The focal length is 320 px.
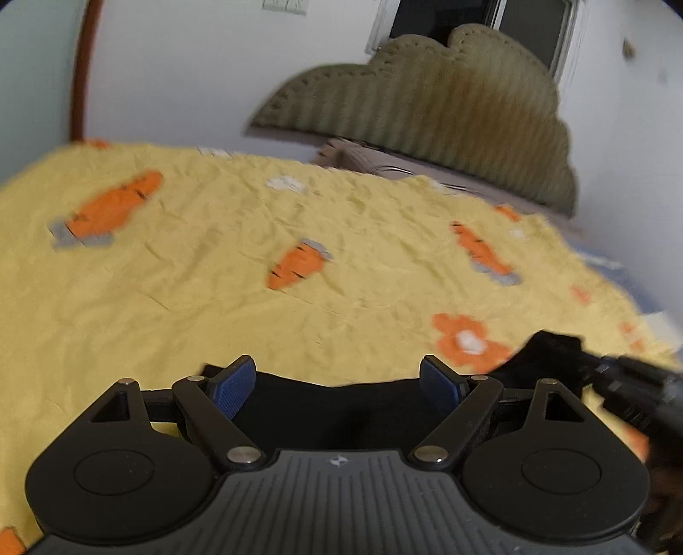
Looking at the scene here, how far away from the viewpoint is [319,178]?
574mm

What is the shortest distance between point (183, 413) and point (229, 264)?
0.238m

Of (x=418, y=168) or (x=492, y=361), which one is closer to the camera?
(x=492, y=361)

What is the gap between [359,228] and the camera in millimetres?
444

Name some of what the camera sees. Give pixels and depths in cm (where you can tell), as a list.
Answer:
- yellow carrot-print bedspread [213, 298]: 25.5 cm
- black pants [341, 410]
- olive scalloped headboard [426, 110]: 117.1 cm

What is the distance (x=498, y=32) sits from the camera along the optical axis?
982 millimetres

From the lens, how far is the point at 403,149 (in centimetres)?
126.4

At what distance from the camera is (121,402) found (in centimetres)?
7.6

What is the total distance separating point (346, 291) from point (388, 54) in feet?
3.751

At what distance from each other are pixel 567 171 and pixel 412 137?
1165 millimetres

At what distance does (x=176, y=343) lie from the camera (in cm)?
20.6

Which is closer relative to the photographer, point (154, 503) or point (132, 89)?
point (154, 503)

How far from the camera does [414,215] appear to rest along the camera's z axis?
21.69 inches

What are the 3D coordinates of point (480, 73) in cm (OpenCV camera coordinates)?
(62.9, -94.0, 109.4)

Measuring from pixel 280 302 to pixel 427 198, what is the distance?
52.9 cm

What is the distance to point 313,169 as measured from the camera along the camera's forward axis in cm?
60.9

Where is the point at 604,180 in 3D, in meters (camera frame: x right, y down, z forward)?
(1.830, -0.717, 1.549)

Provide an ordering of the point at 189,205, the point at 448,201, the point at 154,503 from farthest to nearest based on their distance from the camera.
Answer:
the point at 448,201 > the point at 189,205 > the point at 154,503
